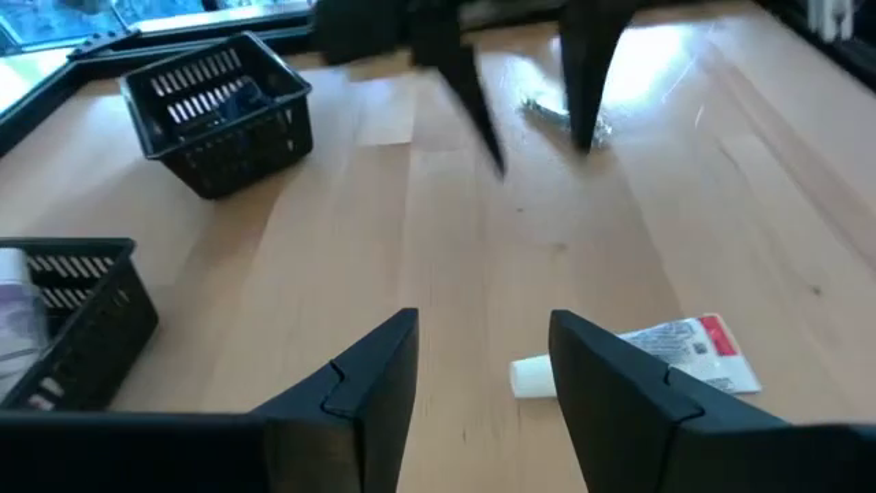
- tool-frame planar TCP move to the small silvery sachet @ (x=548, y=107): Right by 3 in and up by 2 in.
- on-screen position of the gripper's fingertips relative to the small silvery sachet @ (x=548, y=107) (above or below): Below.
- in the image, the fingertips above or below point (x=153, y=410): Above.
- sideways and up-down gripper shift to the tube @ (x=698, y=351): Right by 4 in and down by 2 in.
